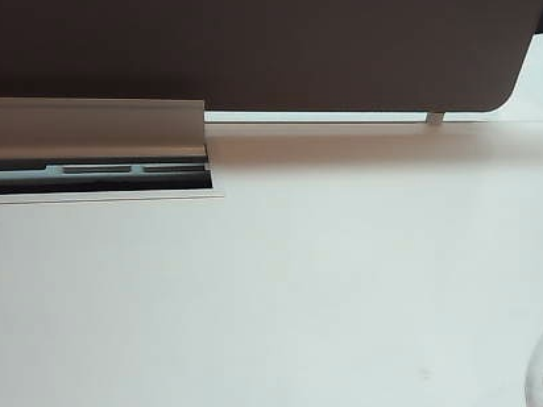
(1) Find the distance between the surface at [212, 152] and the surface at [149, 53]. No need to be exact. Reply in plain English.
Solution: Looks like 5in.
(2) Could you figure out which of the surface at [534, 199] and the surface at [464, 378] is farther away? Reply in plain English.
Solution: Farther: the surface at [534, 199]
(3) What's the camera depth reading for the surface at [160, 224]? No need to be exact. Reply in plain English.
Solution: 24in from the camera.
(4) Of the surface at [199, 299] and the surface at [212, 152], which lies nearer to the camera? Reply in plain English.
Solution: That's the surface at [199, 299].
